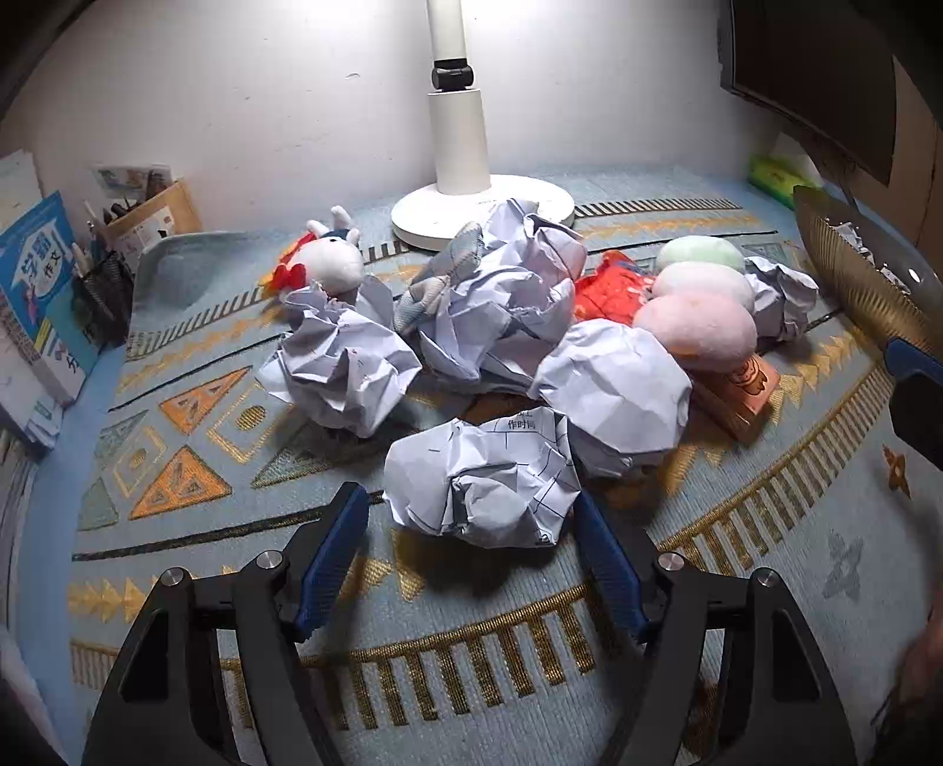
The span of the crumpled paper ball from edge to edge is 0.037 m.
The longest side of the crumpled paper ball is approximately 0.060 m.
Of the crumpled paper ball and the orange box, the shallower in depth is the crumpled paper ball.
Of the pair the white lamp and the plush bunny, the one farther out is the white lamp.
The camera depth at the red packet is 0.168 m.
